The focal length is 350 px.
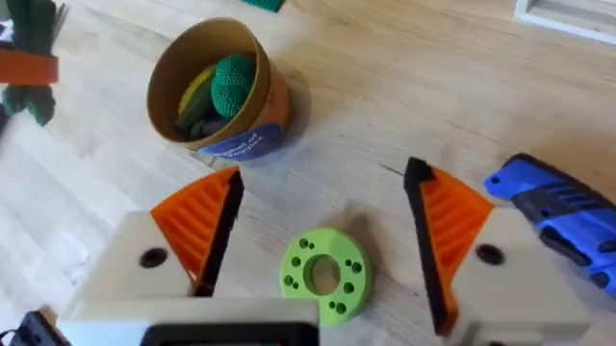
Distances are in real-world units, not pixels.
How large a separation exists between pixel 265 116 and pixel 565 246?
0.911 ft

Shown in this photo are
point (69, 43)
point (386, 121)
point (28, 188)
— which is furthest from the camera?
point (69, 43)

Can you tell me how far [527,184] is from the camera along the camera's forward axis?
10.95 inches

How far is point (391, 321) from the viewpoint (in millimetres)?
318

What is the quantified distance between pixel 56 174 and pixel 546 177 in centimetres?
67.7

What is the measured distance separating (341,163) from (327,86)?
0.343 feet

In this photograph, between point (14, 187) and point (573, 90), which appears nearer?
point (573, 90)

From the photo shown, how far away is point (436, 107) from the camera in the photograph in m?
0.368

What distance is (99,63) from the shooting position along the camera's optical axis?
0.648 m

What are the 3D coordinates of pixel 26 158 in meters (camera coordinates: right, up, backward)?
(-0.512, 0.018, -0.631)

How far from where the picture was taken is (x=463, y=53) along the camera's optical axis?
37.6cm

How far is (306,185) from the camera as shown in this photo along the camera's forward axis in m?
0.395

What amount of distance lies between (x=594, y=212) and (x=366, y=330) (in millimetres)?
205

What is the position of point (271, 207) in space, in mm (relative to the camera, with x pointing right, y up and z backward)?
(-46, -45, -403)

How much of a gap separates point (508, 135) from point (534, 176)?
0.067m

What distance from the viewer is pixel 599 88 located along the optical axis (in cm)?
31.6

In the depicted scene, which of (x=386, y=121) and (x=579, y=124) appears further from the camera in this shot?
(x=386, y=121)

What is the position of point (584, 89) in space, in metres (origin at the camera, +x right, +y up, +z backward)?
(0.248, 0.072, -0.320)

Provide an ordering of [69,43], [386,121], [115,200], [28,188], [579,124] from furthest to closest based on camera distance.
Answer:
1. [69,43]
2. [28,188]
3. [115,200]
4. [386,121]
5. [579,124]

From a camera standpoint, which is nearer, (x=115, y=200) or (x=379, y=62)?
(x=379, y=62)

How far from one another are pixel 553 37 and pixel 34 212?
2.459 feet

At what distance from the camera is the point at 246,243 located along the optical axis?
40.0cm

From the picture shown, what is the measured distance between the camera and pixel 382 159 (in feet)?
1.218
